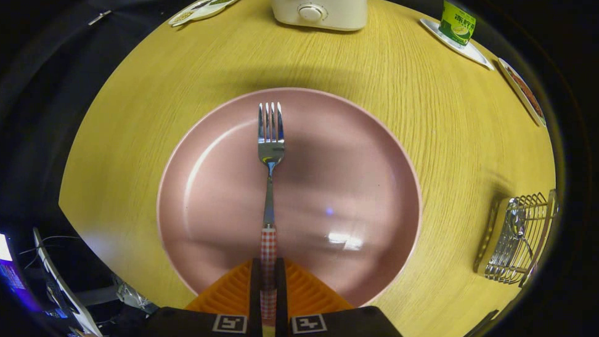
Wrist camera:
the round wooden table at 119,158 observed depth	18 cm.
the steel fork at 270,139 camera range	16 cm.
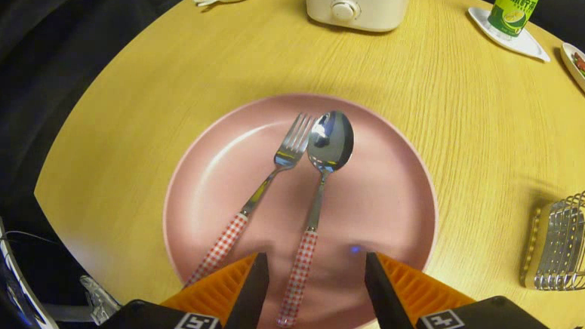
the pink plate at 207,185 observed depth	20 cm.
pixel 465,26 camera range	26 cm.
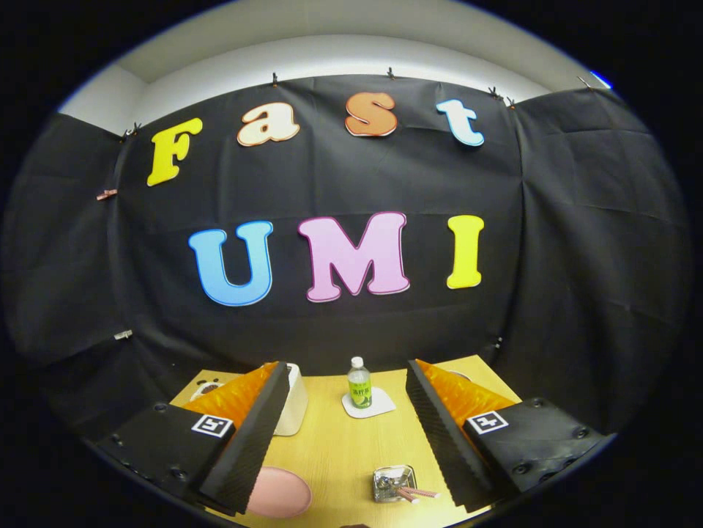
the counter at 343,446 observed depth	43 cm.
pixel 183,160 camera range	68 cm.
